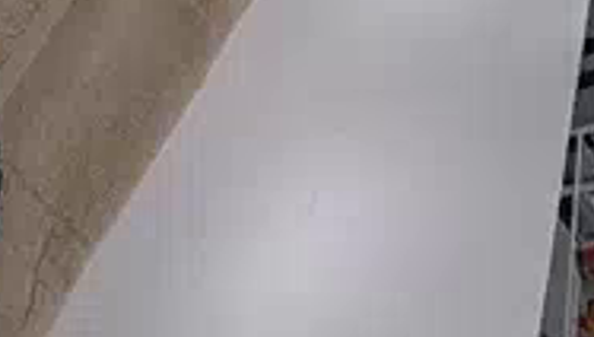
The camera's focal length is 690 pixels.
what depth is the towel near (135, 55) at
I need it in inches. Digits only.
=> 13.4
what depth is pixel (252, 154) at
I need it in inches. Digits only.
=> 15.6
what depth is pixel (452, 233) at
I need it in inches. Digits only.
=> 21.4
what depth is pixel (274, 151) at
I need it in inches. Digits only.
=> 16.2
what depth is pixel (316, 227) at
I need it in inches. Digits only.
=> 16.8
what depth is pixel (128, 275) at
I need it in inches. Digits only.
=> 12.5
